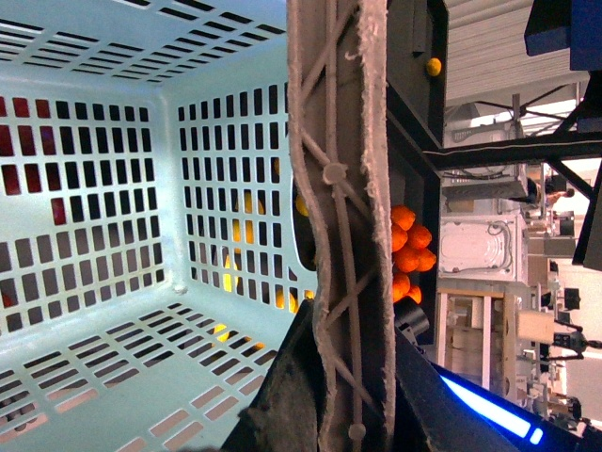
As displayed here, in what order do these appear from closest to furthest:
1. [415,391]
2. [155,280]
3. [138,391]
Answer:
[415,391]
[138,391]
[155,280]

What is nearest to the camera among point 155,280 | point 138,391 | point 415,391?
point 415,391

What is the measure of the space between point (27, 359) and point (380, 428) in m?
0.312

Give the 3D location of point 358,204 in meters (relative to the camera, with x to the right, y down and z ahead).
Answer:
(0.011, -0.005, 0.072)

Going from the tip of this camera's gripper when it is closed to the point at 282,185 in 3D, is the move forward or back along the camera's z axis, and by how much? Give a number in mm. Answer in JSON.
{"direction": "forward", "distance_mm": 192}

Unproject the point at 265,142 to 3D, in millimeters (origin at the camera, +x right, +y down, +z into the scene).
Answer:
(-27, -67, 289)

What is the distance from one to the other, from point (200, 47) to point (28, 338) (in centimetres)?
25.3

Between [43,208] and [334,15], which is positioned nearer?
[334,15]

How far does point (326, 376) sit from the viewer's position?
7.0 centimetres

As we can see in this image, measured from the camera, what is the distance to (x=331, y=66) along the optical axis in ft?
0.230

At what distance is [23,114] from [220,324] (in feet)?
0.712

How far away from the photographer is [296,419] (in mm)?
61

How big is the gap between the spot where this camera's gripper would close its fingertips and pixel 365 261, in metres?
0.033

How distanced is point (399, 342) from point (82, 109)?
313 mm

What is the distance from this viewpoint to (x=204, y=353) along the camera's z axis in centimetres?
29.6

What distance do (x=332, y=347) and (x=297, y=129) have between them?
42 millimetres

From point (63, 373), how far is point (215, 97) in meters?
0.239

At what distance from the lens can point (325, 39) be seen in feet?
0.229

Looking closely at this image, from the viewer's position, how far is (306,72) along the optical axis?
0.231ft

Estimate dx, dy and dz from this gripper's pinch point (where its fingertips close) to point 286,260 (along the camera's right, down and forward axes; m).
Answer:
(-0.020, 0.003, 0.205)

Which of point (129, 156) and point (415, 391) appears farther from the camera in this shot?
point (129, 156)

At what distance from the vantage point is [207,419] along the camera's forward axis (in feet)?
0.781

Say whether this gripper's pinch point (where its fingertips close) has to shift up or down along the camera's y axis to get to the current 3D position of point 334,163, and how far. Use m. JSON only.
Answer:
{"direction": "up", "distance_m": 0.034}

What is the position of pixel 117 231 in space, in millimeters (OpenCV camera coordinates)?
(-162, 1, 330)

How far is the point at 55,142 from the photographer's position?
0.920ft

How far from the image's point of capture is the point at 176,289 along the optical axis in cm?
37.2
